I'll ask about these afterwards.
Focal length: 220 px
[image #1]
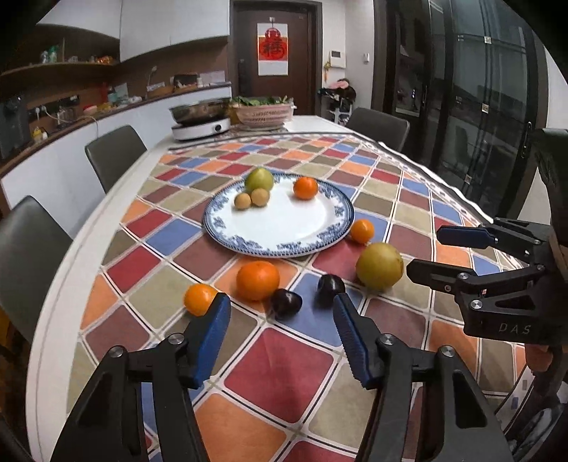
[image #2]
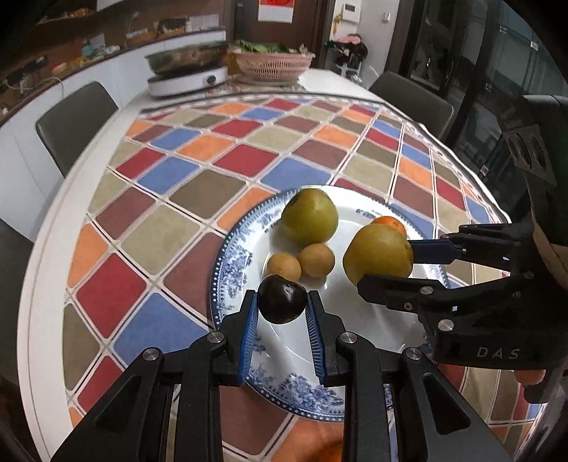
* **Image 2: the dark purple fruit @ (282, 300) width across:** 2.7 cm.
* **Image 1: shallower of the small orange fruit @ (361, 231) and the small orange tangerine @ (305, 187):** The small orange fruit.
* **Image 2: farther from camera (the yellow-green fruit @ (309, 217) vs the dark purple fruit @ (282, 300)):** The yellow-green fruit.
